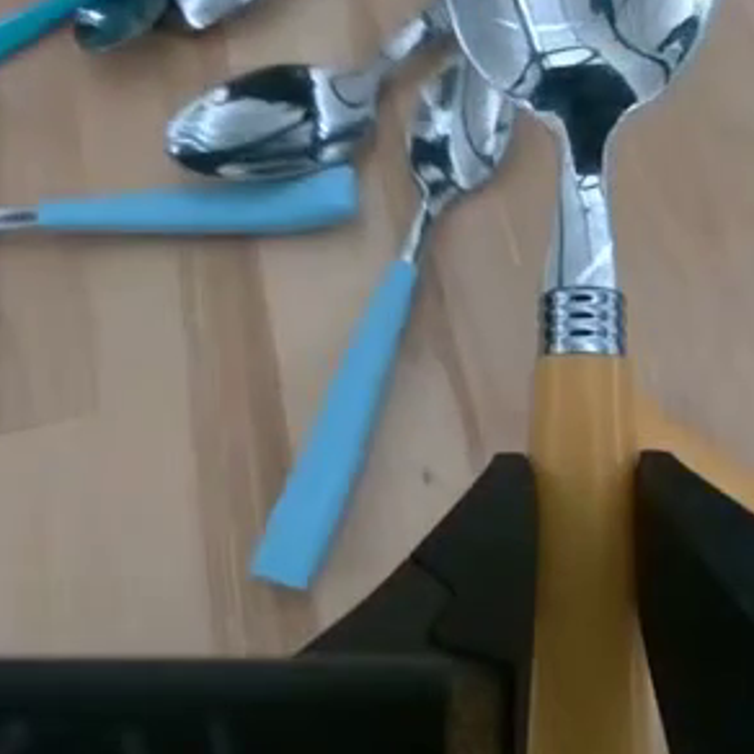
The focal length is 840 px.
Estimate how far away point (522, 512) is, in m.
0.09
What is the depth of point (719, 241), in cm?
23.4
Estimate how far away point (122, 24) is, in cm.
25.1
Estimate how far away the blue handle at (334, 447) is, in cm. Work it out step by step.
Actual size ≈ 8.6 cm
Edges: (278, 583), (411, 263)
Size in pixels = √((411 − 278)² + (583 − 263)²) = 347 px
Distance = focal length × actual size / size in pixels = 840 × 8.6 / 347 = 20.8 cm
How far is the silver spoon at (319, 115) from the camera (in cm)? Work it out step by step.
Actual size ≈ 2.9 cm
Edges: (301, 66), (337, 161)
Size in pixels = √((337 − 301)² + (161 − 66)²) = 102 px
Distance = focal length × actual size / size in pixels = 840 × 2.9 / 102 = 23.9 cm
